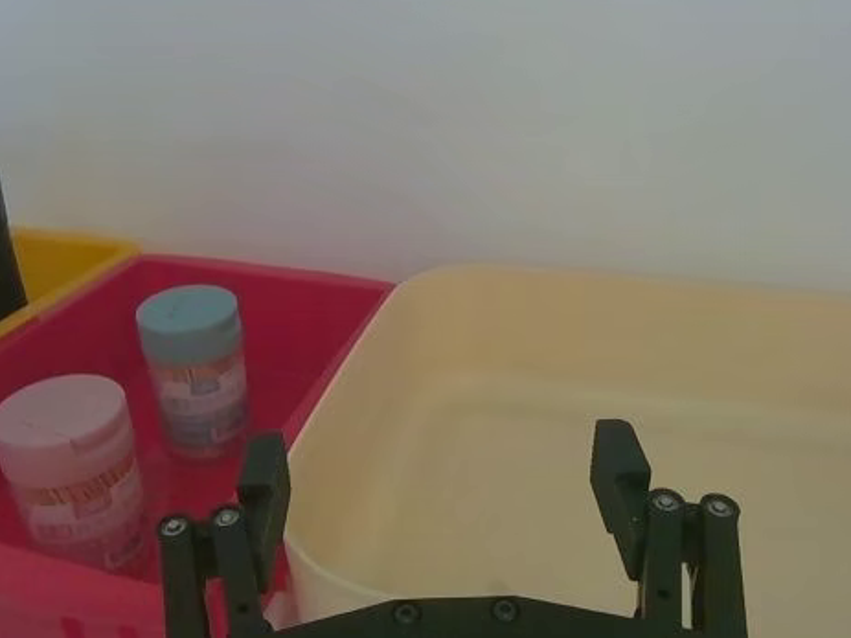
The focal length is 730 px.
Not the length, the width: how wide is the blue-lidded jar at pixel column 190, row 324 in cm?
4.4
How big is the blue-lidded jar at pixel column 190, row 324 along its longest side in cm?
8.9
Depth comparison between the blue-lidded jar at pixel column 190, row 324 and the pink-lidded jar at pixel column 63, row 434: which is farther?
blue-lidded jar
